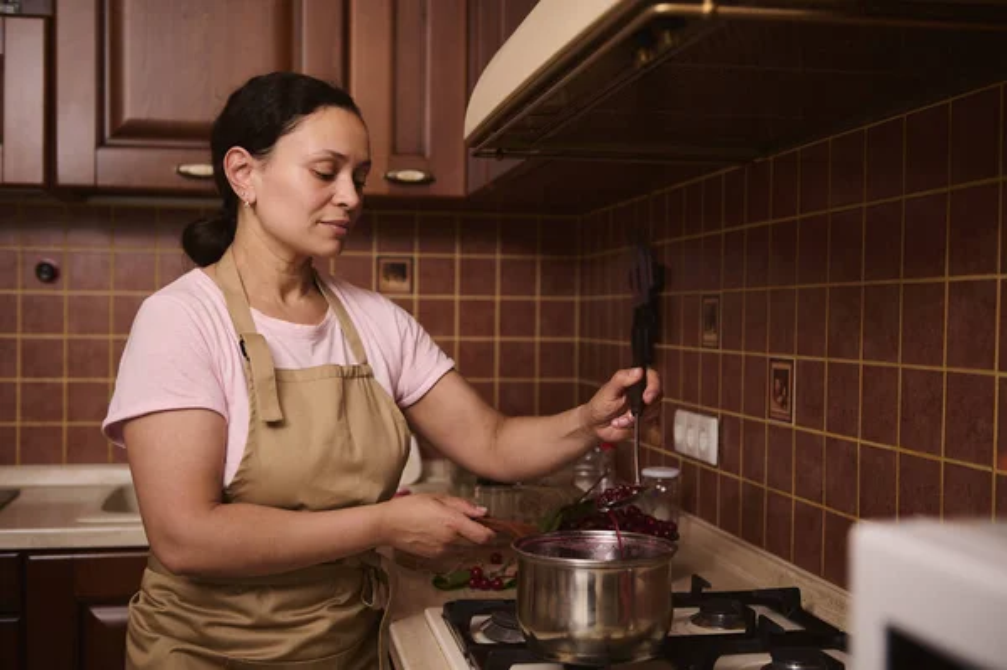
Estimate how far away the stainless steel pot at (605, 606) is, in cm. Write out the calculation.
Opposite edges: (516, 597), (671, 597)
True size ≈ 15.0 cm
Size in the image = 671 − 516 = 155 px
Focal length ≈ 1020 px
Distance from the camera = focal length × true size ÷ size in the image = 1020 × 15.0 ÷ 155 = 98.7 cm
